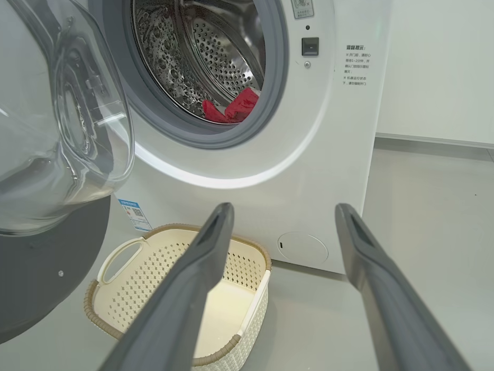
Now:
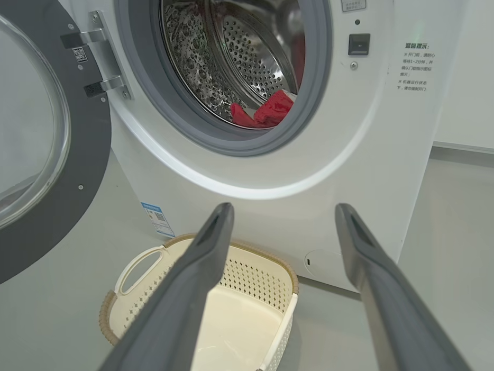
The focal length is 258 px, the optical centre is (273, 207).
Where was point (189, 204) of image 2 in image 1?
[166, 197]
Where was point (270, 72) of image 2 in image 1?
[240, 71]
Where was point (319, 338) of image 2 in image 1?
[293, 314]
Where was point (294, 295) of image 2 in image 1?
[267, 271]
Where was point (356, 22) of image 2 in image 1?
[307, 27]
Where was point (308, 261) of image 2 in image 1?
[280, 244]
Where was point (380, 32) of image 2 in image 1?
[326, 36]
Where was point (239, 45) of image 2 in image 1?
[209, 46]
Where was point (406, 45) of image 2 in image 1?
[347, 47]
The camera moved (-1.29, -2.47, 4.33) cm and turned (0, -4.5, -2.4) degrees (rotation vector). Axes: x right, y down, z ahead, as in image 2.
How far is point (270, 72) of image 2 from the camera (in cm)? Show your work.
In image 1: (240, 71)
Lens distortion: small
Corrected for the turn = (240, 71) rotated by (0, 4.5, 2.4) degrees = (266, 71)
Disparity in x = 266 - 270 = -4 px, too small to triangulate
Estimated depth ≈ 69.5 cm
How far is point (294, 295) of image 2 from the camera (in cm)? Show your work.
In image 1: (267, 271)
Lens distortion: small
Corrected for the turn = (267, 271) rotated by (0, 4.5, 2.4) degrees = (285, 271)
Disparity in y = 271 - 295 = -24 px
Pixels from centre = 271 - 207 = 64 px
Depth = (focal length × move down - pixels from centre × move ahead) / disparity = (258 × (-2.47) - 64 × 4.33) / (-24) = (-637.26 - 277.12) / (-24) = -914.38 / (-24) = 38.1 cm
